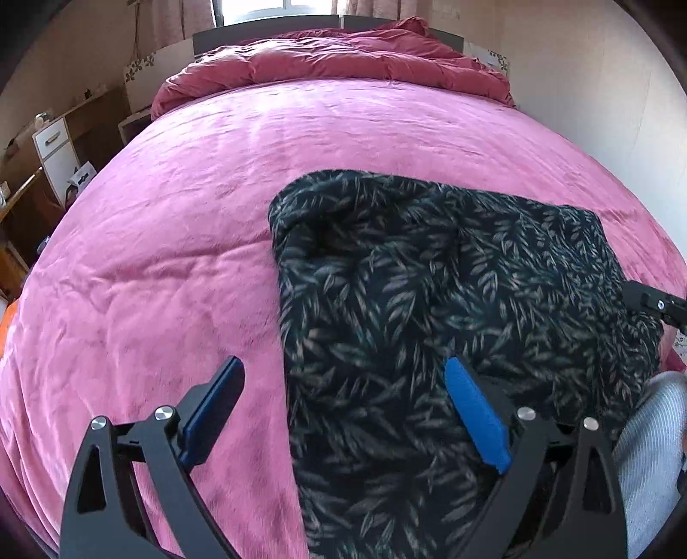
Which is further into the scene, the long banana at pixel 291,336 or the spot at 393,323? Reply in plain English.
I can't see the long banana here.

The spot at 259,354 to the spot at 445,494, how far? Give it in mm. Reply in plain English.
approx 121 mm

I need to know which is nearer the camera, the spot at 538,379 or the spot at 486,228. Reply in plain English.
The spot at 538,379 is in front.

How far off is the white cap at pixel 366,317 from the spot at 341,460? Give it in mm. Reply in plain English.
I don't see a white cap.

